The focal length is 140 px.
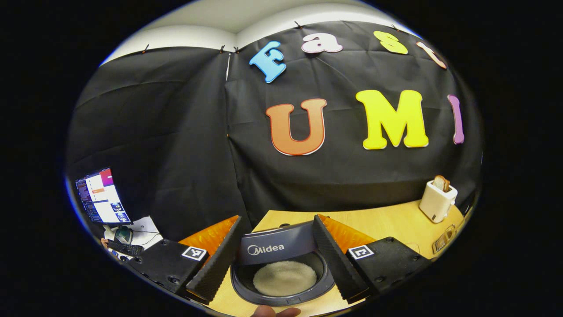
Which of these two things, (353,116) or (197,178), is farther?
(197,178)

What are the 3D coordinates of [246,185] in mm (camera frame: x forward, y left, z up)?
(848, 212, -186)

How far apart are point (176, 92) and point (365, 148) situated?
105.7cm

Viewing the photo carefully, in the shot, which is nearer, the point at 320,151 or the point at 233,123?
the point at 320,151

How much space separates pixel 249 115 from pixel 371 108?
2.123 feet

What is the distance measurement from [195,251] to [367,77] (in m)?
0.754

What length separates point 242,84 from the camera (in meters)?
0.757

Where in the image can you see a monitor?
(101, 196)

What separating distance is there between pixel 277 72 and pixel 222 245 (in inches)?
33.51

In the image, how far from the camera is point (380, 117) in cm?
45.5

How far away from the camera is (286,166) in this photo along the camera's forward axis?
2.291 ft

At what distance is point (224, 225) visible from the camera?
0.120 metres

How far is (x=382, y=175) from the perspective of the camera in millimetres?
504

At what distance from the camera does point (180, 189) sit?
63.9 cm

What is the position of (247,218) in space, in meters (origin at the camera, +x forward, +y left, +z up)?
(0.897, 0.237, -0.475)

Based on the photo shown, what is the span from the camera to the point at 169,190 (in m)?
0.592

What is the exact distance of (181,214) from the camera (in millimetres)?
627

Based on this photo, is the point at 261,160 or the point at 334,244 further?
the point at 261,160
